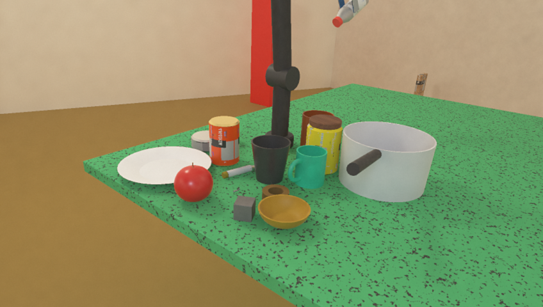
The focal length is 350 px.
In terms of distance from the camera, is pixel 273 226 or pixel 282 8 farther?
pixel 282 8

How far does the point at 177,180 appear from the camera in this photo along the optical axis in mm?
681

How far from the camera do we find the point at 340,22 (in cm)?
106.6

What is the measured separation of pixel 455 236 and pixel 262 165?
39.6 centimetres

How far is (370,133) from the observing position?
2.912 feet

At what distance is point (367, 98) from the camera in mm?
1589

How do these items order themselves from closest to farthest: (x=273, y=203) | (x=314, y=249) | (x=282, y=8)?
1. (x=314, y=249)
2. (x=273, y=203)
3. (x=282, y=8)

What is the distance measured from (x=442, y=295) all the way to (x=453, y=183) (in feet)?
1.32

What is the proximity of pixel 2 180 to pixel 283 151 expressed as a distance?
228.9cm

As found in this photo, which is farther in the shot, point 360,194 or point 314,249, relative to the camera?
point 360,194

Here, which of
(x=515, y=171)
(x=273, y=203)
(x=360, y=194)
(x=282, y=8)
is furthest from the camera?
(x=515, y=171)

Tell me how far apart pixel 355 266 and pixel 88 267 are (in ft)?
4.62

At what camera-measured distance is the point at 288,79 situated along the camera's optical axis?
2.975 feet

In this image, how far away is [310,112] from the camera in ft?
3.27

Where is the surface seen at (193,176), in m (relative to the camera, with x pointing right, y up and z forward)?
(-0.149, -0.045, 0.675)

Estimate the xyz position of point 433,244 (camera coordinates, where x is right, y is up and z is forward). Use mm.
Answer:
(283, -158, 616)

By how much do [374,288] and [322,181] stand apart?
1.022ft

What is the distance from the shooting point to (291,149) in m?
0.99

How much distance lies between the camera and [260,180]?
79.7 cm

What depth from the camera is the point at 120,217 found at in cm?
191.9

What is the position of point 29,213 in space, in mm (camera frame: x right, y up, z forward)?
(-1311, -327, 1910)

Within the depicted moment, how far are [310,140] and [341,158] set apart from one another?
0.08 meters

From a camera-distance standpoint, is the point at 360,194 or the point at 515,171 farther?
the point at 515,171
